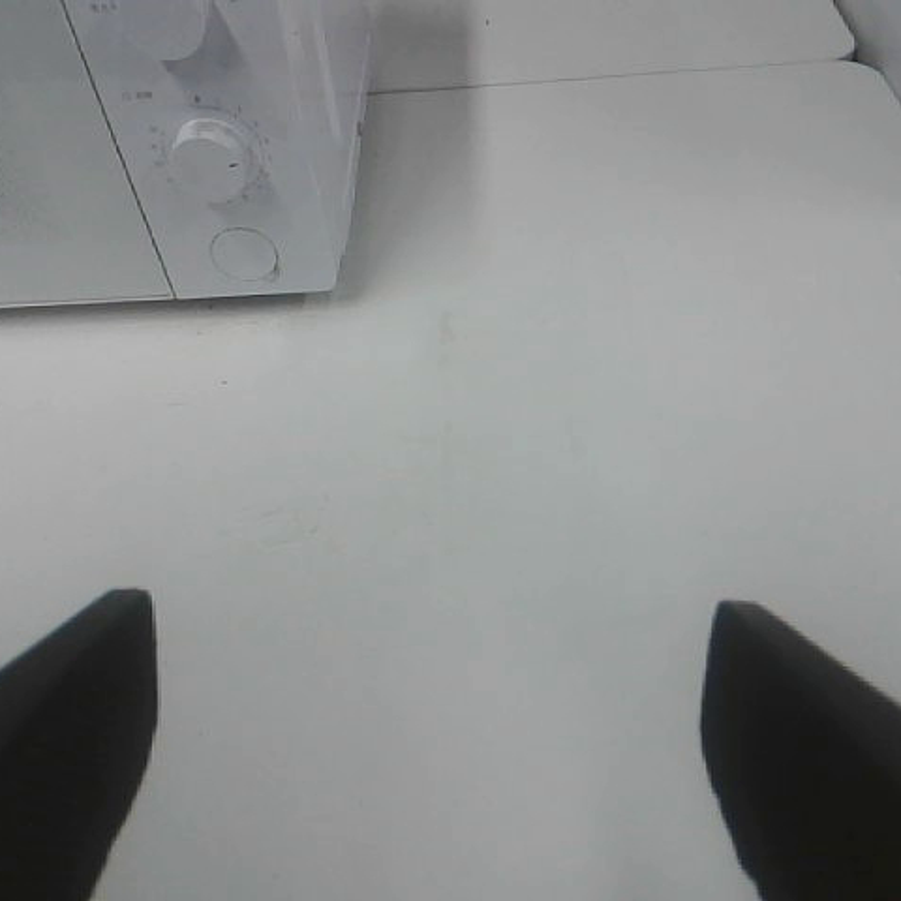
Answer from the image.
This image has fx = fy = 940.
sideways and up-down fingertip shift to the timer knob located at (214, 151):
9.5 centimeters left and 3.2 centimeters up
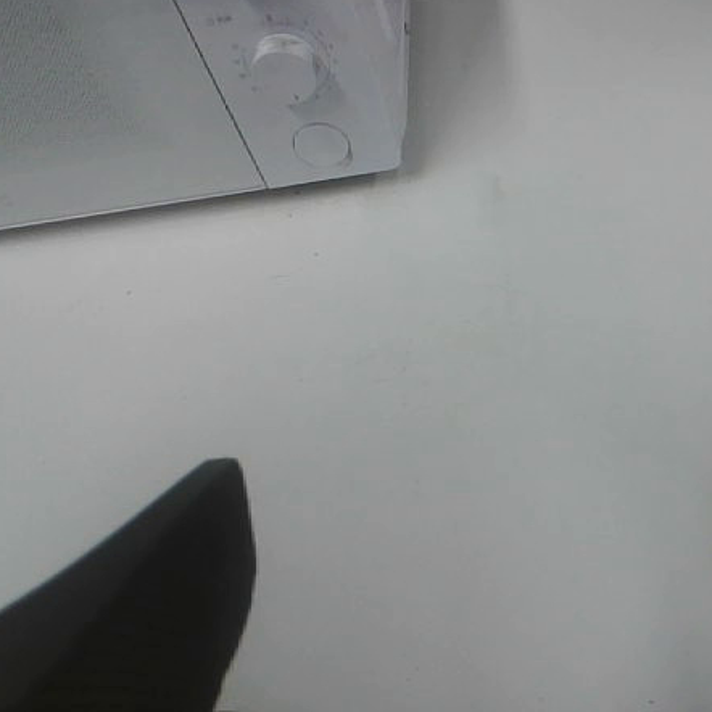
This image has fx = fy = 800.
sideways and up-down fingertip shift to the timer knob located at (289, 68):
9.2 centimeters left and 3.1 centimeters up
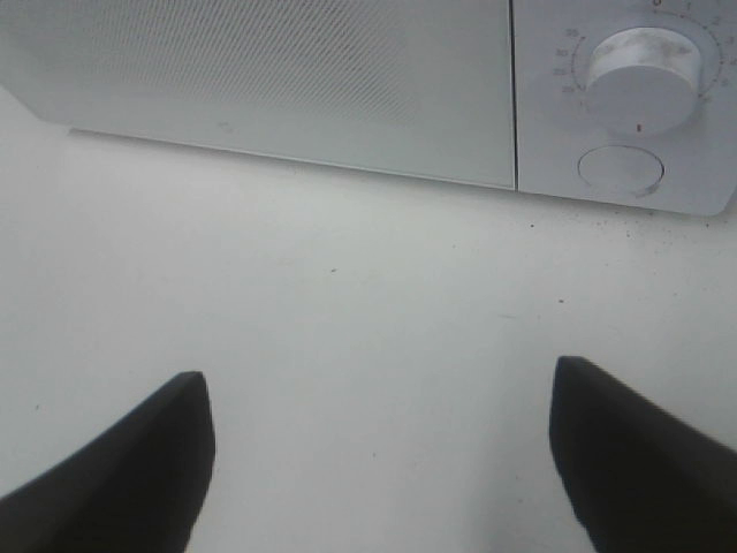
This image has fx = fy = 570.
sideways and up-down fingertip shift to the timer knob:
9.1 centimeters right and 5.7 centimeters up
